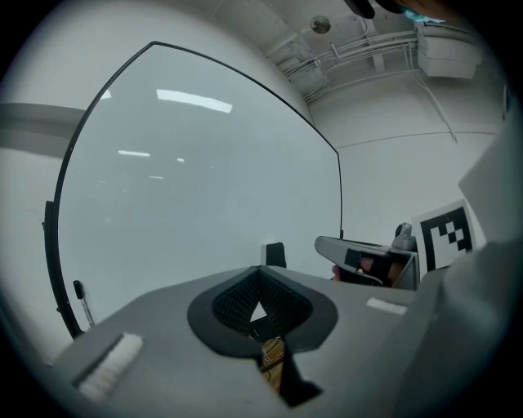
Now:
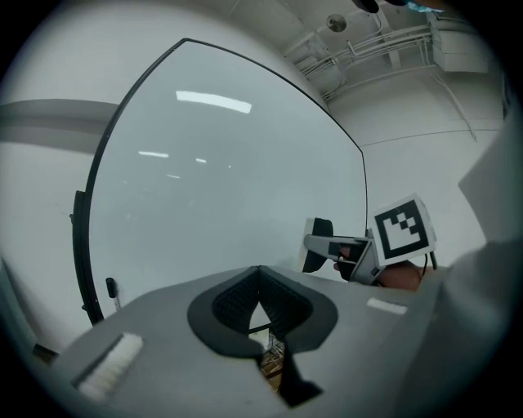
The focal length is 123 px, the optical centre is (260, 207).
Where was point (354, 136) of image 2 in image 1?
[333, 138]
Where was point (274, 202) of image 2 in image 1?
[227, 208]
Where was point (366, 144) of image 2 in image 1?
[343, 146]
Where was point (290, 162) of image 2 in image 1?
[247, 166]
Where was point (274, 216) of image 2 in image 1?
[226, 223]
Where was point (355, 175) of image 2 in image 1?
[328, 176]
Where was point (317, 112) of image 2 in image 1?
[286, 113]
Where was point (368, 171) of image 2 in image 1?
[346, 171]
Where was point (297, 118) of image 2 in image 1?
[260, 120]
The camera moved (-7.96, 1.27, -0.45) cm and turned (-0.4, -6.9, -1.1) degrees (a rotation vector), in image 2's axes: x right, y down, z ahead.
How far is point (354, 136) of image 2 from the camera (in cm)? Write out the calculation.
In image 1: (333, 138)
Lens distortion: too large to triangulate
Depth by eye ~ 125.0 cm
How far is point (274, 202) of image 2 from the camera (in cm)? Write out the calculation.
In image 1: (227, 208)
Lens distortion: small
Without the rotation = (227, 208) rotated by (0.4, 6.9, 1.1) degrees = (242, 207)
Parallax in x = 242 - 274 = -32 px
Pixels from centre = 242 - 260 = -18 px
Depth = (focal length * move right - pixels from centre * move ahead) / parallax = (123 * (-7.96) - (-18) * (-0.45)) / (-32) = (-979.08 - 8.1) / (-32) = -987.18 / (-32) = 30.8 cm
